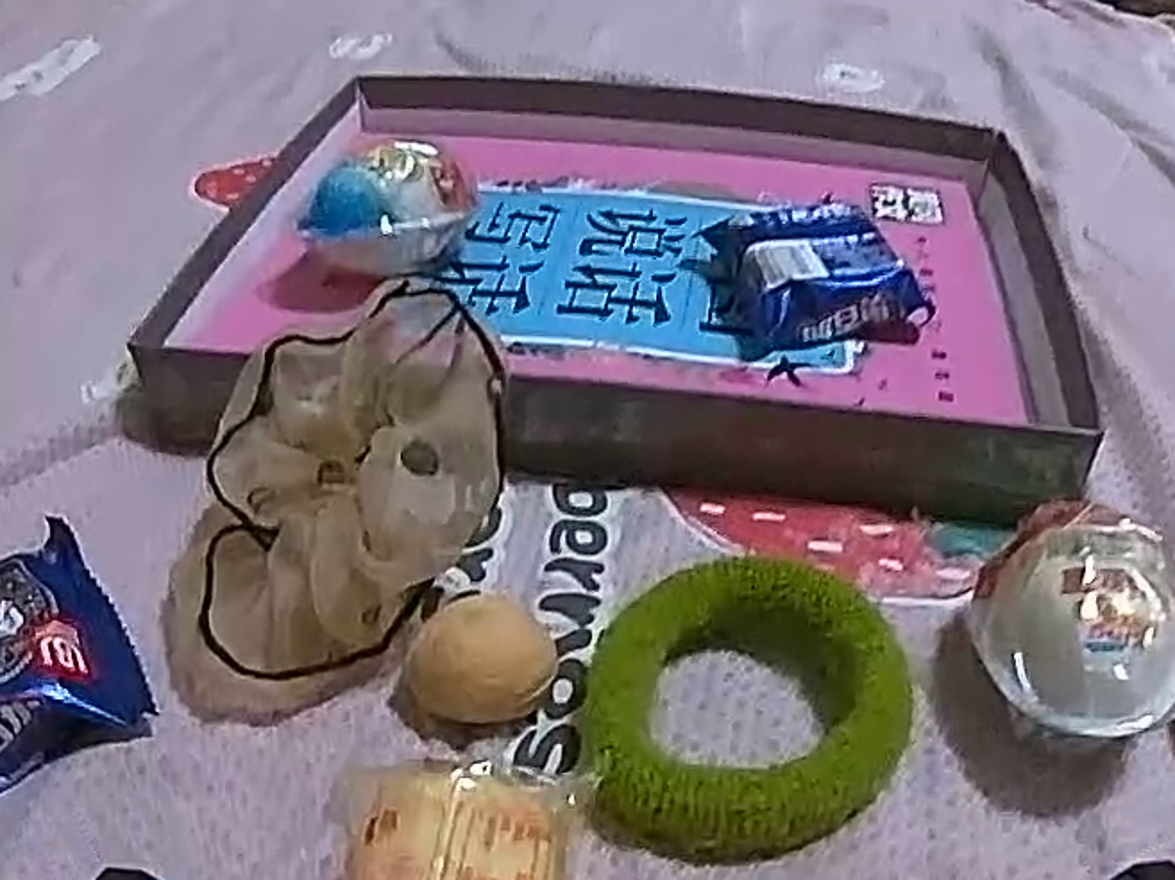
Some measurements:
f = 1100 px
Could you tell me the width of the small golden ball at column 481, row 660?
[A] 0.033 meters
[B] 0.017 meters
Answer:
A
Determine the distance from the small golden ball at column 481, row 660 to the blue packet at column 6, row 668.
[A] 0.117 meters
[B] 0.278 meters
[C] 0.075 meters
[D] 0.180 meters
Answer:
A
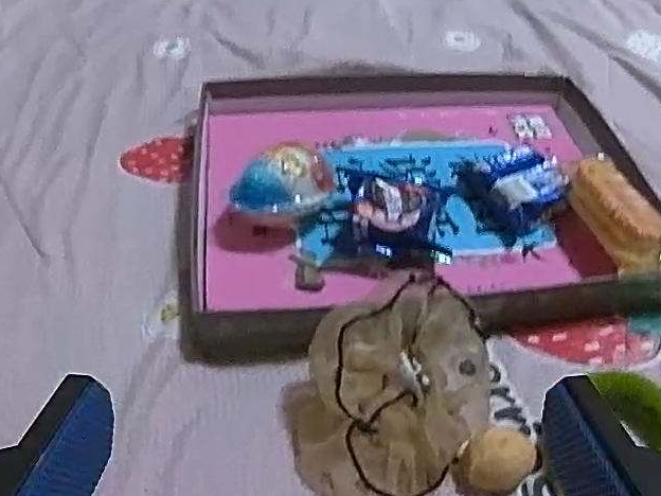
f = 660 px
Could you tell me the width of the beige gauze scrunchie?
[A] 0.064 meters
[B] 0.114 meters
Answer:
B
